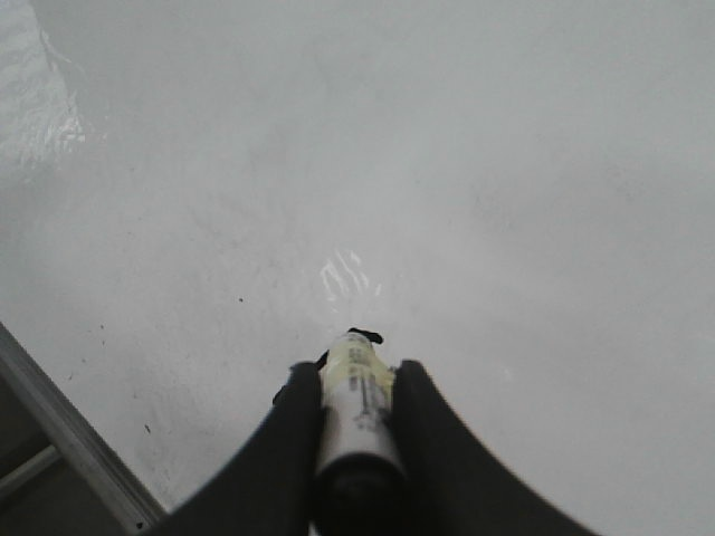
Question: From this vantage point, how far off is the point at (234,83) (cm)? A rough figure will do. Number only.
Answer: 26

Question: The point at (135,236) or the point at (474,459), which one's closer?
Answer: point at (474,459)

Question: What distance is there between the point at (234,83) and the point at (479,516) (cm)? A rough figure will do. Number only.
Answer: 24

